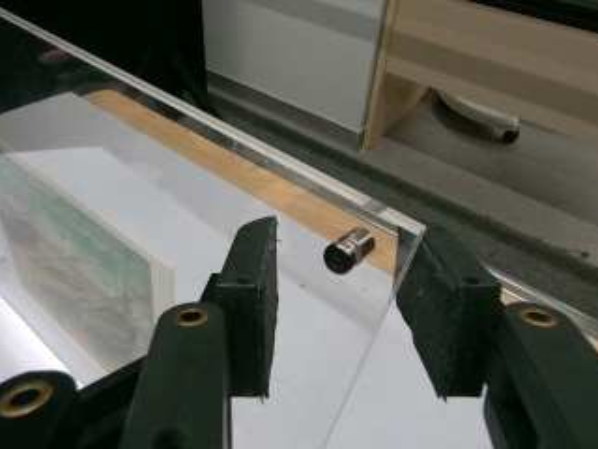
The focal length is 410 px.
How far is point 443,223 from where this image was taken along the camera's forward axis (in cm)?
131.0

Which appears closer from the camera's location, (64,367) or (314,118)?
(64,367)

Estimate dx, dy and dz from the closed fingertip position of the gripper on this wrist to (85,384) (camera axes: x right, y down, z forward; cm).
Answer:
(-16.0, 10.6, 17.3)

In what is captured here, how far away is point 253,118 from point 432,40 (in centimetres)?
79.8

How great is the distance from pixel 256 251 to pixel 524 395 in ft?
0.177

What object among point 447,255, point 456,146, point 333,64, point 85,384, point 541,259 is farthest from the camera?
point 456,146

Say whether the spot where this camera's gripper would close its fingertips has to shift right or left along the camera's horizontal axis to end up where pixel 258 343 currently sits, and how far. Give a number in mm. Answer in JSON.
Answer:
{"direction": "left", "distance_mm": 18}

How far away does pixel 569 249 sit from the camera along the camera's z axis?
48.97 inches

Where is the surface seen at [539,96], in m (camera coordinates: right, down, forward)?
(0.673, -0.359, 1.121)

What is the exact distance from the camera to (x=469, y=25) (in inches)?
44.26

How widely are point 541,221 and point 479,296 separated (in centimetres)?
147.4

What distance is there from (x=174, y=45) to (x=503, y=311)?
5.252ft

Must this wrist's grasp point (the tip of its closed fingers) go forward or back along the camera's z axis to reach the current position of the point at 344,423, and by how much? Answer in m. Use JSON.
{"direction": "forward", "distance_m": 0.168}

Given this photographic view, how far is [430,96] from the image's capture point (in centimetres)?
190.3

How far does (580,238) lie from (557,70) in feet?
1.802

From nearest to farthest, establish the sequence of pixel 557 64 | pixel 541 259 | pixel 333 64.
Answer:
pixel 557 64
pixel 541 259
pixel 333 64

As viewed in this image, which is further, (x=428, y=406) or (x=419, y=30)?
(x=419, y=30)

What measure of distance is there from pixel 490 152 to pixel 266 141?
0.893 metres

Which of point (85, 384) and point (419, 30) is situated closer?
point (85, 384)

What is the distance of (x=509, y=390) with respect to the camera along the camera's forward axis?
0.216 ft

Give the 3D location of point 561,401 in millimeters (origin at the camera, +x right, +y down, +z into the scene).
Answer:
(34, 23, 51)

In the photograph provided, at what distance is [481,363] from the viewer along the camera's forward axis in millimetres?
75

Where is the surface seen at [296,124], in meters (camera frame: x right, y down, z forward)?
(-0.011, -0.417, 1.693)

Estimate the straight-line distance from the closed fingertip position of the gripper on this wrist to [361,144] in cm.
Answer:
149.9

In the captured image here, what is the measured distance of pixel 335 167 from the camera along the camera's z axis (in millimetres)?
1494

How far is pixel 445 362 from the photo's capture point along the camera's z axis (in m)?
0.078

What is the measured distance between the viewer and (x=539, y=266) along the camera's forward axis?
3.914 ft
